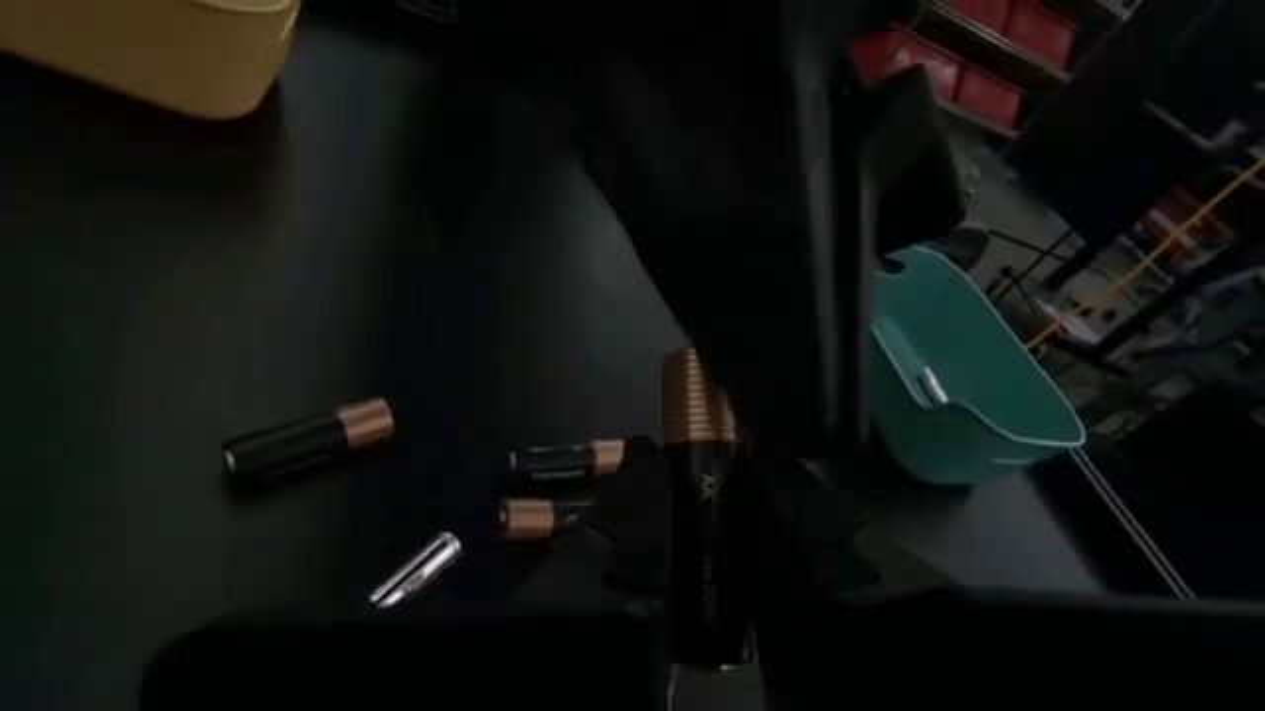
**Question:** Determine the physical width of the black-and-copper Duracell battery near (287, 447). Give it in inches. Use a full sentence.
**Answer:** The width of the black-and-copper Duracell battery near (287, 447) is 0.6 in.

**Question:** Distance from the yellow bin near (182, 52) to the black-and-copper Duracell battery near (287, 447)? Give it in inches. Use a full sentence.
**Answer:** Going straight from the black-and-copper Duracell battery near (287, 447) to the yellow bin near (182, 52) covers 7.4 in.

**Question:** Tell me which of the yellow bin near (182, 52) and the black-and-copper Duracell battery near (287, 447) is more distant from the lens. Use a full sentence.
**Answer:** Of the yellow bin near (182, 52) and the black-and-copper Duracell battery near (287, 447), the one with the larger depth is the yellow bin.

